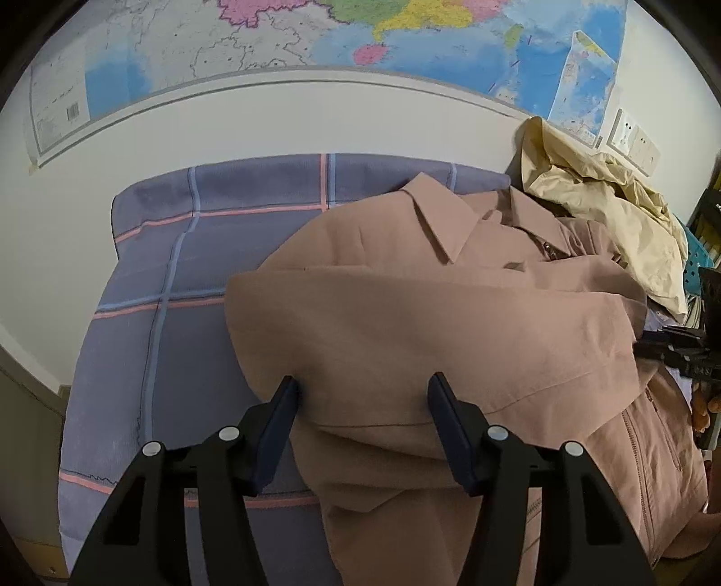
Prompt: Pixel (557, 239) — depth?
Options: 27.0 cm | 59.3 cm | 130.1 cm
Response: 27.0 cm

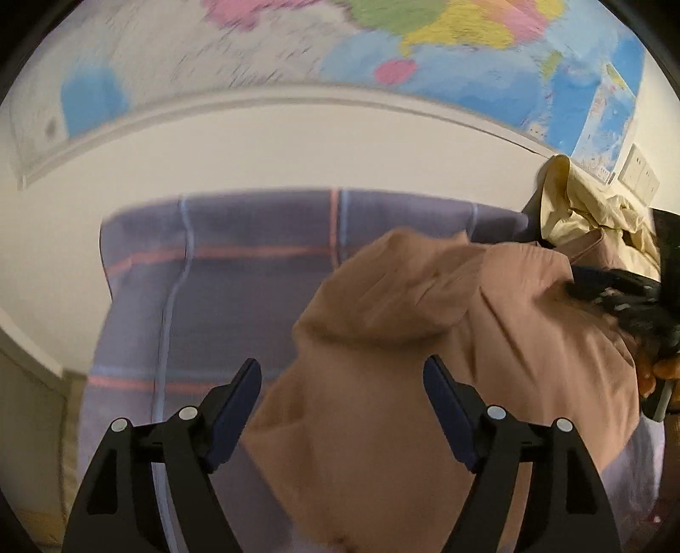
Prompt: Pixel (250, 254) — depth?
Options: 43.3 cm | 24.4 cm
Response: 24.4 cm

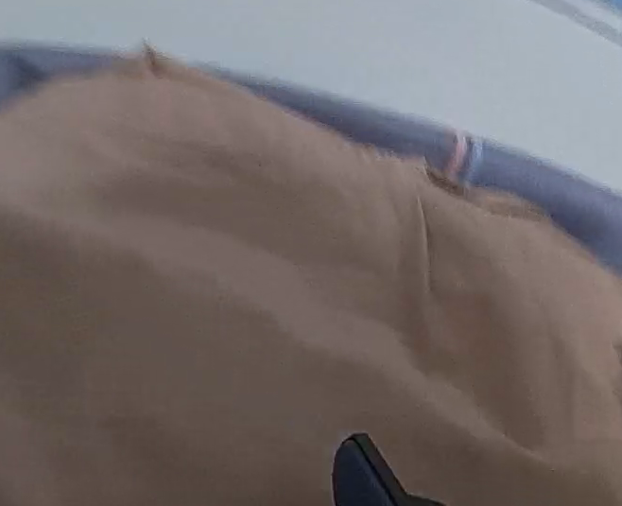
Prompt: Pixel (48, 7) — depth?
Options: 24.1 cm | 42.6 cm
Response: 24.1 cm

